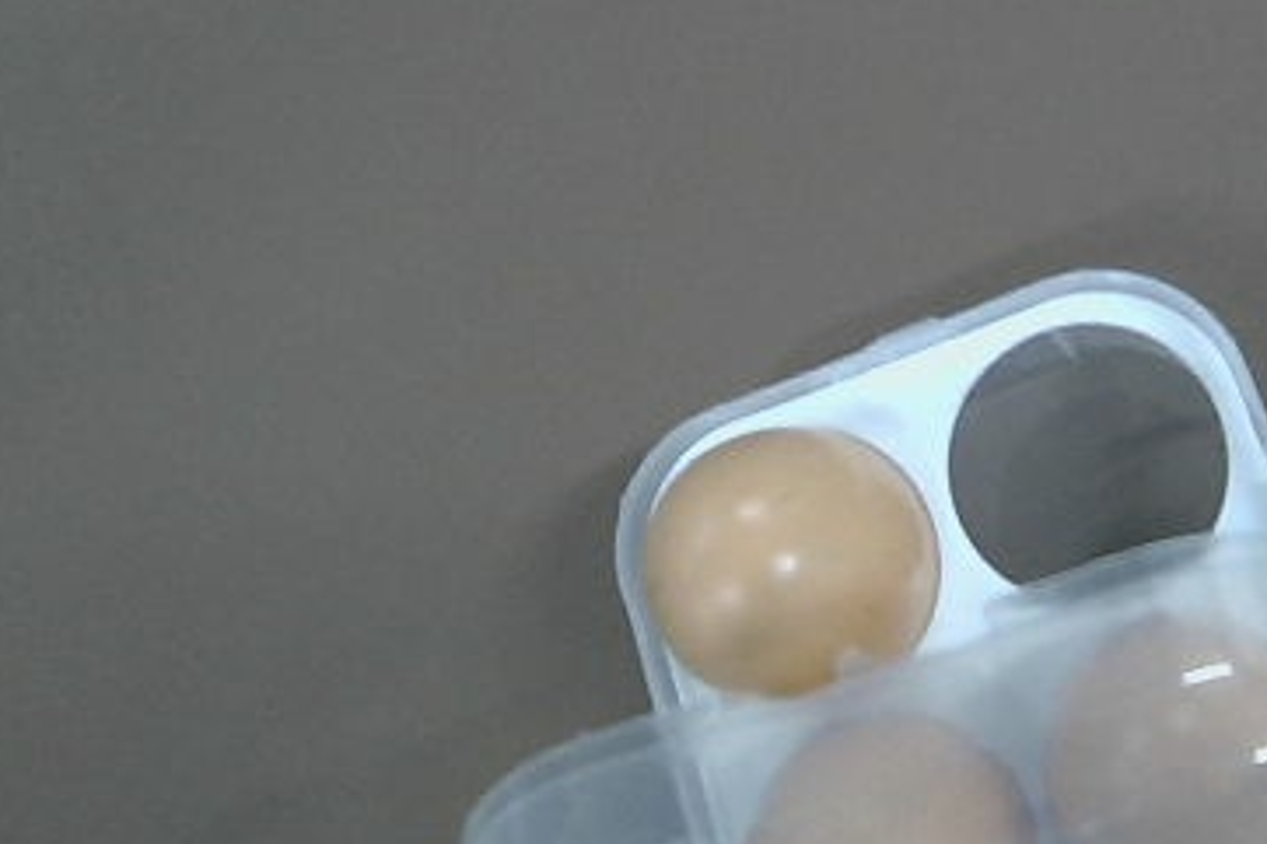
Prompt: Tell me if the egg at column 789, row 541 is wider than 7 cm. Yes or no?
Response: no

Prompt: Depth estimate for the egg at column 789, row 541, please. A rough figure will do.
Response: about 23 cm

